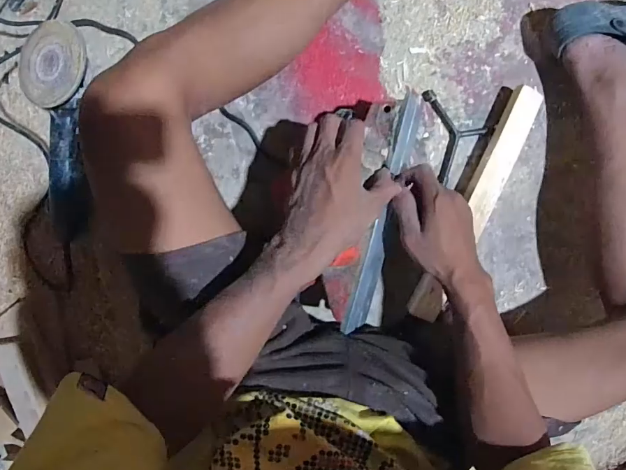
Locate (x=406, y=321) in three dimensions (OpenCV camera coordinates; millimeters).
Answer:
(124, 121, 572)

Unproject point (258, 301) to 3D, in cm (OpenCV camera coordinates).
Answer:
(-4.9, 5.9, 37.6)

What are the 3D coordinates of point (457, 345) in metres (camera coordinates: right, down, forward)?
(0.156, 0.127, 0.449)

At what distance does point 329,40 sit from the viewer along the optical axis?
1.778 ft

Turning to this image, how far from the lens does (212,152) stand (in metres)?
0.572

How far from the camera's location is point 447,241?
17.44 inches

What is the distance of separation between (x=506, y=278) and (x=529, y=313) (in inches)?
2.85

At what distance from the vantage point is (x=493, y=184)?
1.732ft

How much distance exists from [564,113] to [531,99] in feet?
0.295

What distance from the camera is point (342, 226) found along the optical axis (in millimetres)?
393

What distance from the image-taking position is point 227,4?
391 mm

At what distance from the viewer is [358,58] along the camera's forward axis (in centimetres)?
54.2

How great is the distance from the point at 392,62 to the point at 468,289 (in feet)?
1.040

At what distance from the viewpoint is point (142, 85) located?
0.365 meters

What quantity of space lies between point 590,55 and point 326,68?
0.365 metres

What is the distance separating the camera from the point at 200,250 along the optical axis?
424 millimetres

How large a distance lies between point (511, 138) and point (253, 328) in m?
0.406

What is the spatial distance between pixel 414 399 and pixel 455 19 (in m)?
0.504
